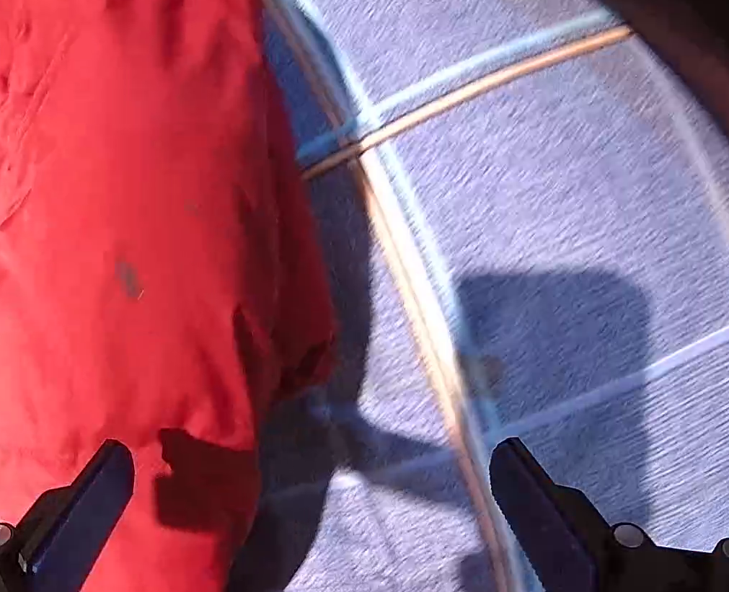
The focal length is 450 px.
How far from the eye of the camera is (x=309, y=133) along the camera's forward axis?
20.8cm

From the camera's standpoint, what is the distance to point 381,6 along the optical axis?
0.641 feet

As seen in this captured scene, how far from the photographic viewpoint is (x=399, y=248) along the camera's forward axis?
195mm

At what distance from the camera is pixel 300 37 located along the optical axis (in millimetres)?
208

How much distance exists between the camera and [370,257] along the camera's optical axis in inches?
7.87

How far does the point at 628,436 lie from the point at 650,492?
32 mm

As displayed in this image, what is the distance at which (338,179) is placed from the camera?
0.204 m

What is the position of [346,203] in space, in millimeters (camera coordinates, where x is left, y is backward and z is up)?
(8, -203, 43)

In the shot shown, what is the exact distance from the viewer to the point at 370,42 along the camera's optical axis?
0.649ft

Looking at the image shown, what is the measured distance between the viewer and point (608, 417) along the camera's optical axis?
16.5 cm

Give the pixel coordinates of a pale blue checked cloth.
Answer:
[564,221]

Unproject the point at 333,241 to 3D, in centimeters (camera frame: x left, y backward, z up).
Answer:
(1.4, -20.5, 2.5)
